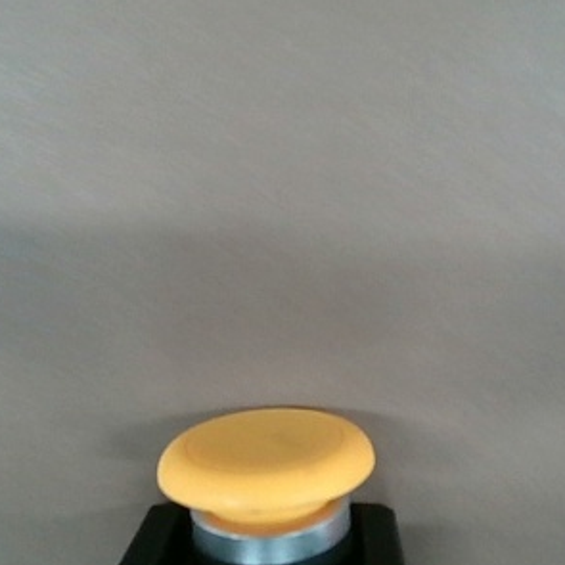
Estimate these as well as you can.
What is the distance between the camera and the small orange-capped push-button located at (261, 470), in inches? 4.9 inches
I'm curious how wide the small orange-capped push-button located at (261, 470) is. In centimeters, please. 3.7 centimeters
